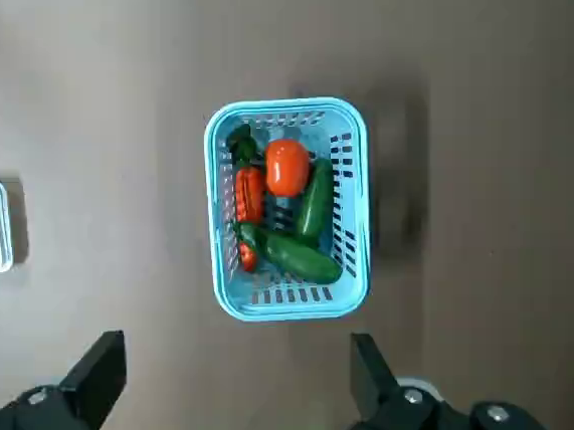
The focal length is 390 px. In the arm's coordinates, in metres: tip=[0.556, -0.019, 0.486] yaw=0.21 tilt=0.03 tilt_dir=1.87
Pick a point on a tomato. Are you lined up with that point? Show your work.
Tomato: pixel (288, 166)
Going straight down, the gripper lands at: (258, 212)
Gap right in the picture ≈ 0.043 m
Gap up in the picture ≈ 0.069 m
Picture right, in the arm's axes = (cos(yaw), sin(yaw)) = (cos(0.21), sin(0.21)) = (0.978, 0.208)
Picture up, in the arm's axes = (-sin(yaw), cos(yaw)) = (-0.208, 0.978)
Move = gap right * picture right + gap up * picture up = 0.043 * (0.978, 0.208) + 0.069 * (-0.208, 0.978) = (0.028, 0.076) m
New position = tip + move = (0.556, -0.019) + (0.028, 0.076) = (0.584, 0.057) m
Distance to move = sqrt(0.028^2 + 0.076^2) = 0.081 m
Lined up (within 0.02 m)? 0.081 >= 0.02, so no
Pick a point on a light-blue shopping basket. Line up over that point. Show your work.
Light-blue shopping basket: pixel (222, 294)
Going straight down, the gripper lands at: (258, 212)
Gap right in the picture ≈ -0.043 m
Gap up in the picture ≈ -0.089 m
Picture right, in the arm's axes = (cos(yaw), sin(yaw)) = (cos(0.21), sin(0.21)) = (0.978, 0.208)
Picture up, in the arm's axes = (-sin(yaw), cos(yaw)) = (-0.208, 0.978)
Move = gap right * picture right + gap up * picture up = -0.043 * (0.978, 0.208) + (-0.089) * (-0.208, 0.978) = (-0.024, -0.096) m
New position = tip + move = (0.556, -0.019) + (-0.024, -0.096) = (0.532, -0.115) m
Distance to move = sqrt((-0.024)^2 + (-0.096)^2) = 0.099 m
Lined up to begin with (within 0.02 m)? 0.099 >= 0.02, so no
